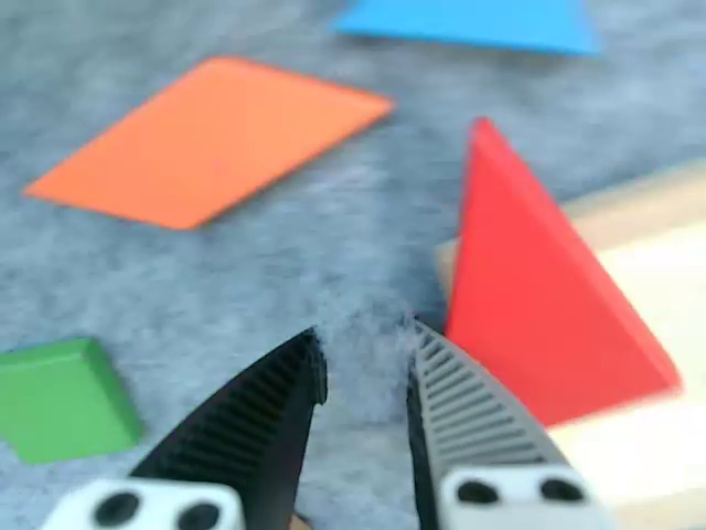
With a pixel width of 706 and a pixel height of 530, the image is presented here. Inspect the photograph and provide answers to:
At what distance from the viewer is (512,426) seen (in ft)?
0.294

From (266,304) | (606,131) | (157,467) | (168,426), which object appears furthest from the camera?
(168,426)

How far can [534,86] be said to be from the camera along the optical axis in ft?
0.325

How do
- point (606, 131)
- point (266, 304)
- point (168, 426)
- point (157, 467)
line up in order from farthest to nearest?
point (168, 426) > point (266, 304) > point (606, 131) > point (157, 467)

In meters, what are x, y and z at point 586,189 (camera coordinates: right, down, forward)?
(0.051, -0.017, 0.109)

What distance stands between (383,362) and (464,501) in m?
0.041

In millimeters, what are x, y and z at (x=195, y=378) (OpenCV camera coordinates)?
(-43, 30, 136)

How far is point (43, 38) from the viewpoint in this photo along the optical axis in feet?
0.314

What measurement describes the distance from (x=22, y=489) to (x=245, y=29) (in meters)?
0.158

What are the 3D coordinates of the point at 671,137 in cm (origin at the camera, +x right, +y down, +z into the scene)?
(6.6, -2.7, 10.4)

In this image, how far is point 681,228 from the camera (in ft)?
0.368

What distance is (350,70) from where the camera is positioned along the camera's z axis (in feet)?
0.322

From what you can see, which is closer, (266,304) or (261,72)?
(261,72)

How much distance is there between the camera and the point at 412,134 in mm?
104

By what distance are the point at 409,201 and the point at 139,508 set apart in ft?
0.251

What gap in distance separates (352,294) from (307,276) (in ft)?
0.039

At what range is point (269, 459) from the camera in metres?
0.089

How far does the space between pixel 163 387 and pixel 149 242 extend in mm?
44

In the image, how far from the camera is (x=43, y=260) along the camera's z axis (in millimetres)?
119

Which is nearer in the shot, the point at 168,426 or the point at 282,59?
the point at 282,59

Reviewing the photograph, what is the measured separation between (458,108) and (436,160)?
1.1cm

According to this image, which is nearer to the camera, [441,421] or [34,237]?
[441,421]

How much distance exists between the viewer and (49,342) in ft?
0.429
